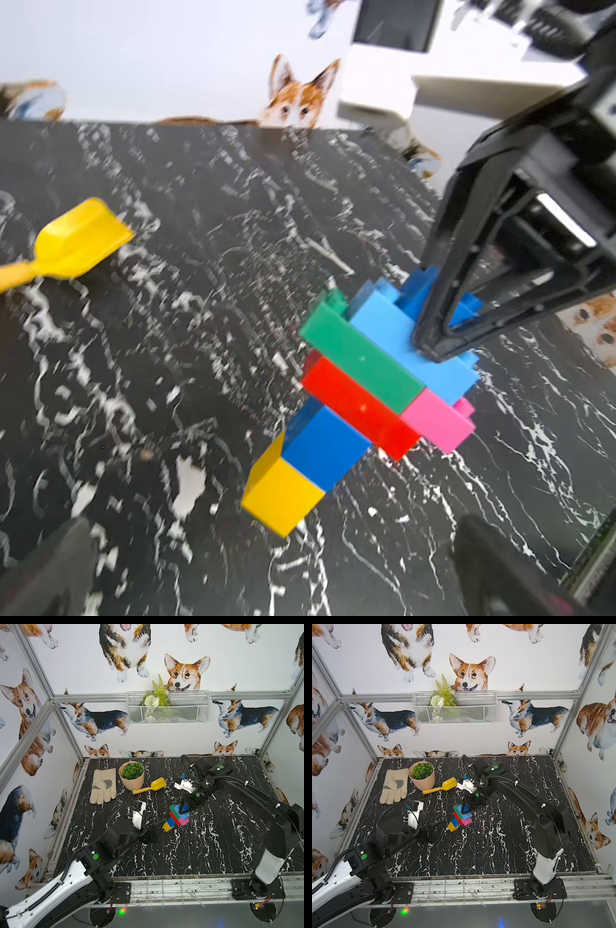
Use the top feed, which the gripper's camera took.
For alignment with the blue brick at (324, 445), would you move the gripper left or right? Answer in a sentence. The side of the gripper that the blue brick at (324, 445) is on is the right.
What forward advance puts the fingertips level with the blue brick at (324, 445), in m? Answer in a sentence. The remaining forward travel before the fingers are even with the blue brick at (324, 445) is 0.088 metres.
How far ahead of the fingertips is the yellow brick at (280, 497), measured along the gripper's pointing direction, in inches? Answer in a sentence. Moving straight along its axis, the tool tip reaches the level of the yellow brick at (280, 497) after 3.5 inches.
